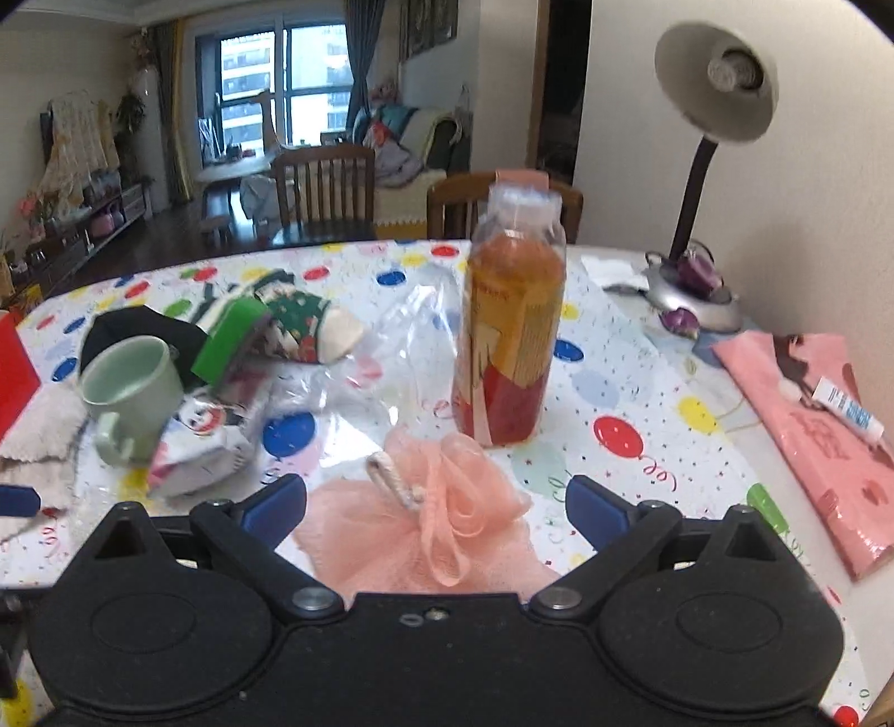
Which half of the photo could you skip when looking for the patterned sock seen at <302, 325>, right or left? -> right
In a photo editor, should I drag the orange drink bottle seen at <514, 330> left or right to bring it horizontally closer to the patterned sock seen at <302, 325>? -> left
Which side of the image is free of the desk lamp seen at <699, 168>, right or left? -> left
Of the statements the desk lamp seen at <699, 168> is nearer or the orange drink bottle seen at <514, 330> is nearer, regarding closeness to the lens, which one is an error? -> the desk lamp is nearer
To reach the desk lamp seen at <699, 168> starting at the orange drink bottle seen at <514, 330>, which would be the wrong way to move in the image, left or right? -> left
